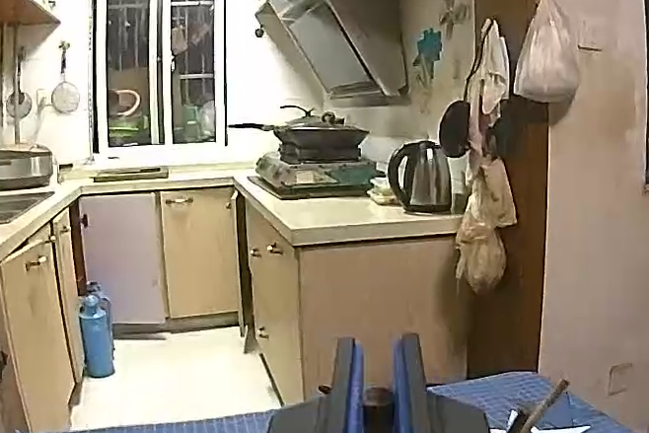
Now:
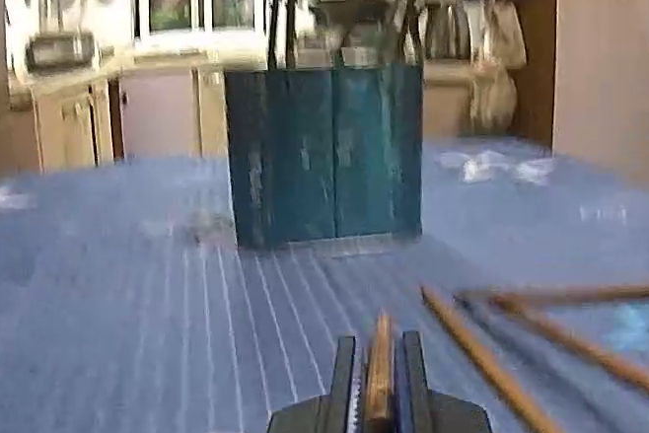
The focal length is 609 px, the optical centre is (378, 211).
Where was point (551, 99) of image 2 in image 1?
[542, 257]
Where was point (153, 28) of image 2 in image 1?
[112, 141]
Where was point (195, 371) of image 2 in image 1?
out of view
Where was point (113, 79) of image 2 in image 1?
[73, 202]
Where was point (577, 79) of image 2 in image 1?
[567, 236]
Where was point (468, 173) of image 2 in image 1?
out of view
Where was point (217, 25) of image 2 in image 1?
[177, 137]
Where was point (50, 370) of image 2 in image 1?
out of view
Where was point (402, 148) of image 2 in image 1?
out of view
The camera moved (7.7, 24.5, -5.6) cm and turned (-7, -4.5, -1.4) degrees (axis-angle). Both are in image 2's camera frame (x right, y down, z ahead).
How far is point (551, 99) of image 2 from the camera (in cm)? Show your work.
In image 1: (542, 257)
Lens distortion: too large to triangulate
Depth: about 151.5 cm
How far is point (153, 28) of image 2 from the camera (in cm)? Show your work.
In image 1: (112, 141)
Lens distortion: too large to triangulate
Depth: about 328.8 cm
